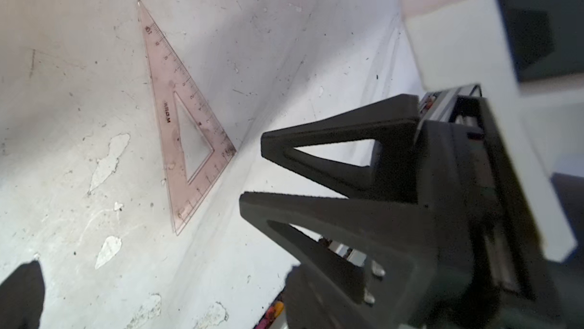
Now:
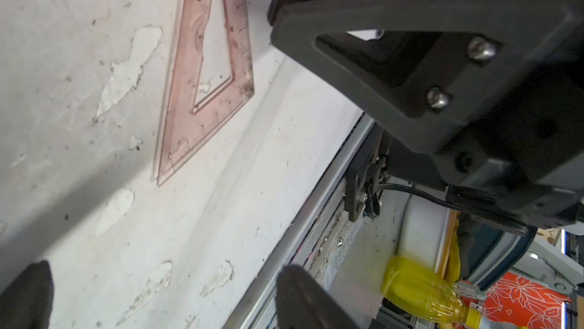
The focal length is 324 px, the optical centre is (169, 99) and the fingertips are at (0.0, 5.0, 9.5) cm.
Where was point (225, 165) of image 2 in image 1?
[199, 221]
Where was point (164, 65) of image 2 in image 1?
[134, 155]
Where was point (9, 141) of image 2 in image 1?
[40, 208]
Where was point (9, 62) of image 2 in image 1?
[38, 166]
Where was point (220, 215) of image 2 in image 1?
[202, 261]
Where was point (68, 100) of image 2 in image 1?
[71, 183]
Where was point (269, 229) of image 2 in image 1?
[263, 278]
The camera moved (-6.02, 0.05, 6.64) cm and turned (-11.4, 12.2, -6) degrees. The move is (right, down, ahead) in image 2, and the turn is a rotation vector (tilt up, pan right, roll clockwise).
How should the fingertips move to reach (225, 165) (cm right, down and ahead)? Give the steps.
In image 1: (199, 221)
Lens distortion: small
Without the rotation = (199, 221) rotated by (11.4, -12.2, 6) degrees = (121, 151)
Disparity in x = 121 − 225 = -104 px
Pixels from centre = 121 − 169 = -48 px
Depth = (focal length × move right − pixels from centre × move ahead) / disparity = (324 × (-6.02) − (-48) × 6.64) / (-104) = (-1950.48 − (-318.72)) / (-104) = -1631.76 / (-104) = 15.7 cm
Right of the camera ≈ 2.7 cm
Down from the camera ≈ 3.0 cm
Offset = (right, down, depth) − fingertips = (2.7, 3.0, 15.7) − (0.0, 5.0, 9.5) = (2.7, -2.0, 6.2) cm
Would the fingertips close on that exact spot? no
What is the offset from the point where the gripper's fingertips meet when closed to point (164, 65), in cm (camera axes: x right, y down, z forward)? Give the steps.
In image 1: (134, 155)
Lens distortion: small
Without the rotation = (134, 155) rotated by (11.4, -12.2, 6) degrees = (60, 83)
Disparity in x = 60 − 164 = -104 px
Pixels from centre = 60 − 169 = -109 px
Depth = (focal length × move right − pixels from centre × move ahead) / disparity = (324 × (-6.02) − (-109) × 6.64) / (-104) = (-1950.48 − (-723.76)) / (-104) = -1226.72 / (-104) = 11.8 cm
Right of the camera = (x − centre x) × depth / focal length = (164 − 169) × 11.8 / 324 = -0.2 cm
Down from the camera = (y − centre y) × depth / focal length = (65 − 99) × 11.8 / 324 = -1.2 cm
Offset = (right, down, depth) − fingertips = (-0.2, -1.2, 11.8) − (0.0, 5.0, 9.5) = (-0.2, -6.2, 2.3) cm
Would the fingertips close on that exact spot? no
